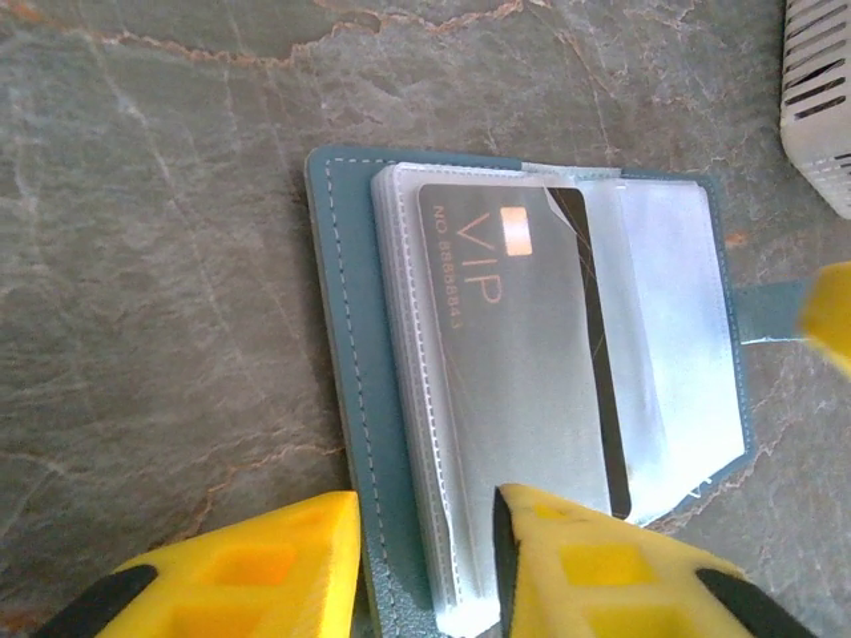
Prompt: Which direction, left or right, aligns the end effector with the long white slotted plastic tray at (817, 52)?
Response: right

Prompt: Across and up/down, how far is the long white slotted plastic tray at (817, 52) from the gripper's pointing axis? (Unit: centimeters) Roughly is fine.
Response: right 18 centimeters; up 8 centimeters

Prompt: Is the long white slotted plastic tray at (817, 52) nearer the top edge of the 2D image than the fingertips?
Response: yes

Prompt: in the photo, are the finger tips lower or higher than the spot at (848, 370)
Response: lower

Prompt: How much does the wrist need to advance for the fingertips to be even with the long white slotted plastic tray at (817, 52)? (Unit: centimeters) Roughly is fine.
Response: around 20 centimeters

